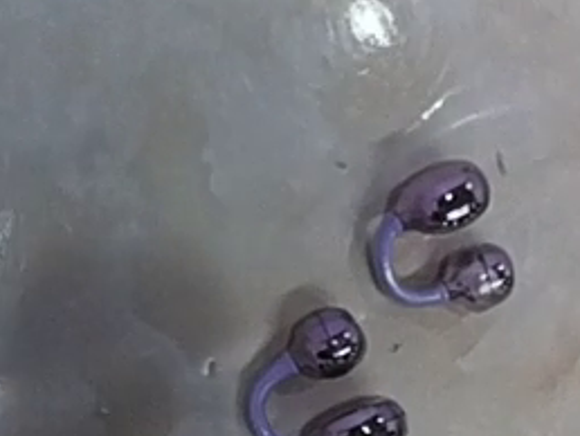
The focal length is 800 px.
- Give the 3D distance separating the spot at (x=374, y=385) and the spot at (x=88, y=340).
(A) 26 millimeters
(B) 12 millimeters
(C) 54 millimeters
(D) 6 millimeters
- (C)
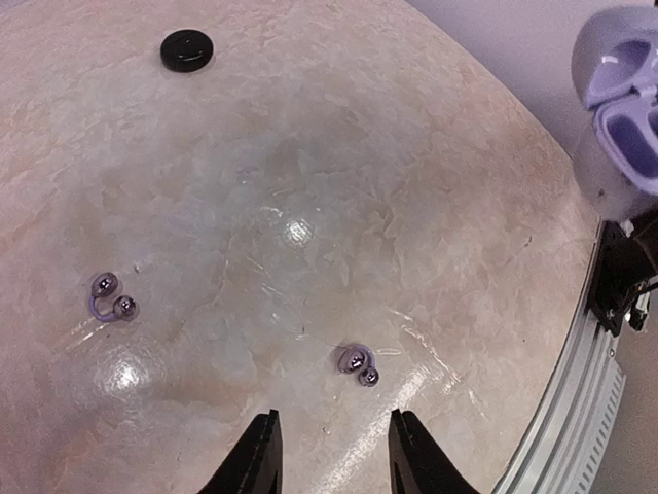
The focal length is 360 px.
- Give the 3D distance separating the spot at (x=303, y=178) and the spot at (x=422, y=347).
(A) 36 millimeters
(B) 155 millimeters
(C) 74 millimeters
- (B)
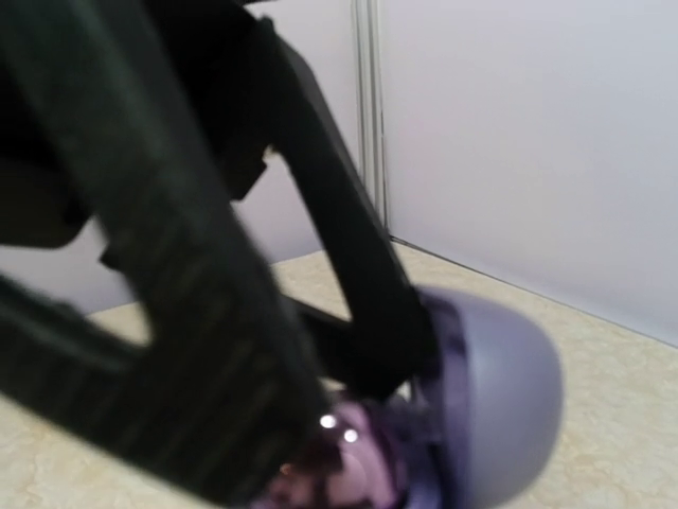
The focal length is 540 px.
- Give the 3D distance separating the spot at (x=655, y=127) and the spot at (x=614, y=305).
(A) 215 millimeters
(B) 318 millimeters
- (A)
